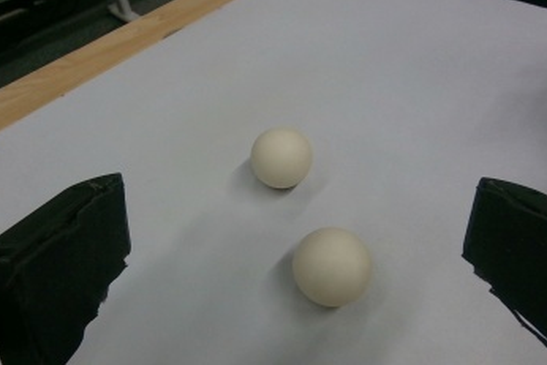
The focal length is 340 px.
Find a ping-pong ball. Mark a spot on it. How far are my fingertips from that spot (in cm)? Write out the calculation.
Where the fingertips would meet: pixel (293, 198), depth: about 11.4 cm
Ping-pong ball: pixel (332, 267), depth: about 16.1 cm
Ahead = object depth - fingertip depth = 16.1 - 11.4 = 4.7 cm
Right of the fingertips: about 2.3 cm
Down from the fingertips: about 3.6 cm
Distance = sqrt(ahead^2 + right^2 + down^2) = sqrt(4.7^2 + 2.3^2 + 3.6^2) = 6.4 cm
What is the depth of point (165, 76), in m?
0.32
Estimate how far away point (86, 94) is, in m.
0.31
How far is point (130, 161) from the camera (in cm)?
25.5
